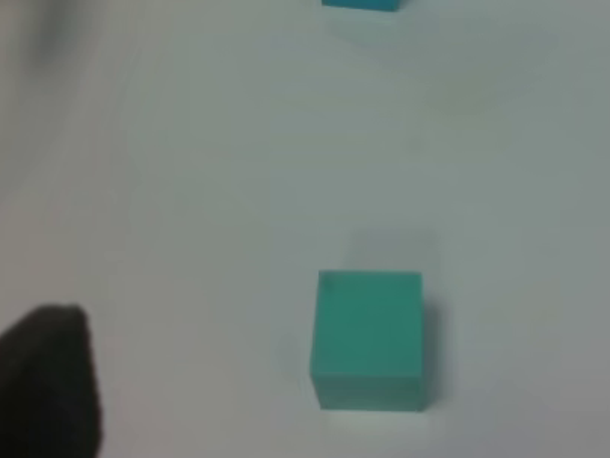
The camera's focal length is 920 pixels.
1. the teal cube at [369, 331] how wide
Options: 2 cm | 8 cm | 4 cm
4 cm
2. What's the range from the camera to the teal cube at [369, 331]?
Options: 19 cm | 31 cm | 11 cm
31 cm
